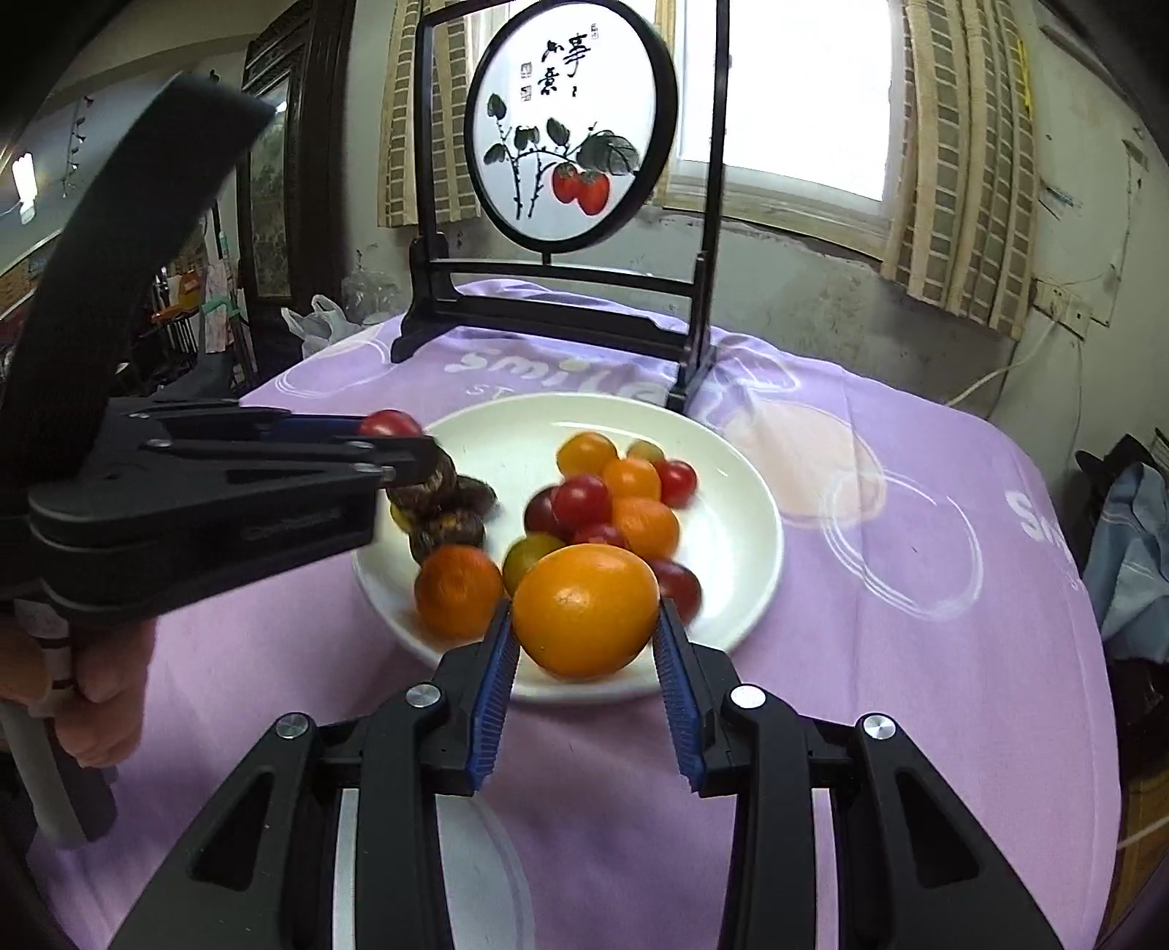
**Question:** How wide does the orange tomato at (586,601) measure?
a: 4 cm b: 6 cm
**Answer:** a: 4 cm

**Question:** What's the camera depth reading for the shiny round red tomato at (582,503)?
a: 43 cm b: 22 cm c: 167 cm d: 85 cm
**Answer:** b: 22 cm

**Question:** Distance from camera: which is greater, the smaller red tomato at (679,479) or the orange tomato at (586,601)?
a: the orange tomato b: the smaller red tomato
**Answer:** b: the smaller red tomato

